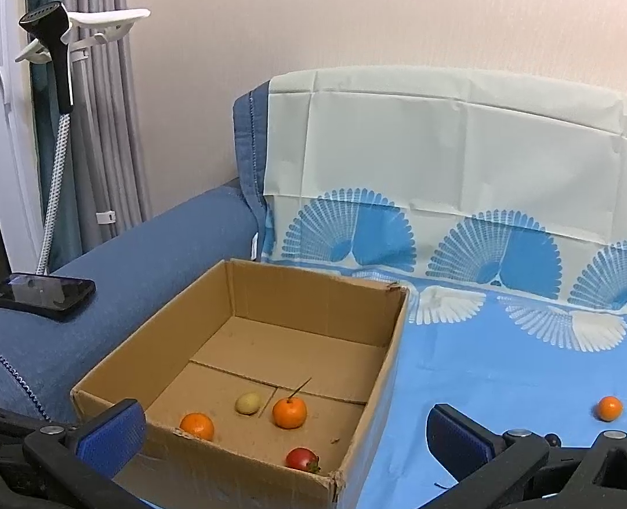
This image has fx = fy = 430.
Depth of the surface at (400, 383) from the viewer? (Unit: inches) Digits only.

23

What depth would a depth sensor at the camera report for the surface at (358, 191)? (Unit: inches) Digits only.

33

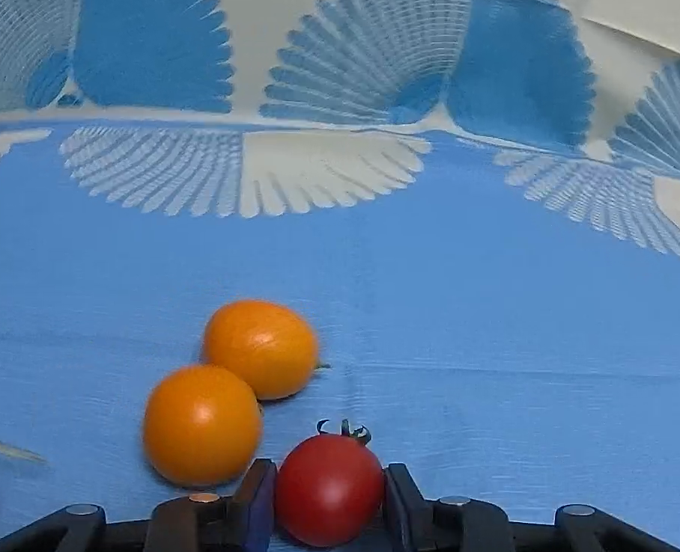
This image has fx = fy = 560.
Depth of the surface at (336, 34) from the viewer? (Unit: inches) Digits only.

16

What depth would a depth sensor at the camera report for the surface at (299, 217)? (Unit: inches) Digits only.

12

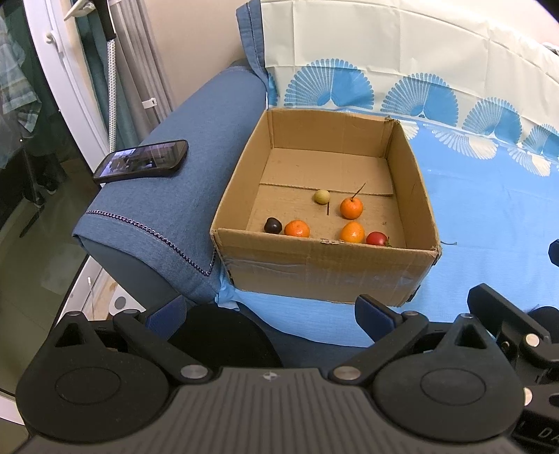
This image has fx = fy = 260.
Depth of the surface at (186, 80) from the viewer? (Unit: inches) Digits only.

36

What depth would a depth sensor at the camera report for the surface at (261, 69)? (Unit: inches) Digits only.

26

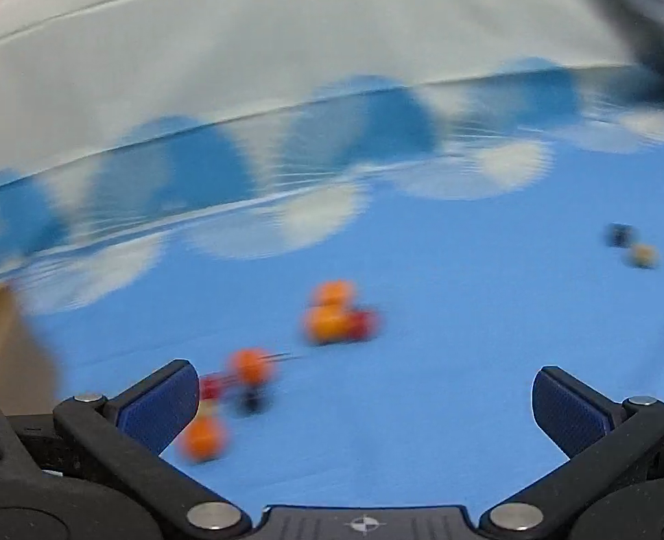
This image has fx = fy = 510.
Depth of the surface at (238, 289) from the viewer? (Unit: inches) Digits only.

24

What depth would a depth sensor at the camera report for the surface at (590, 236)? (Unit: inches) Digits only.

21

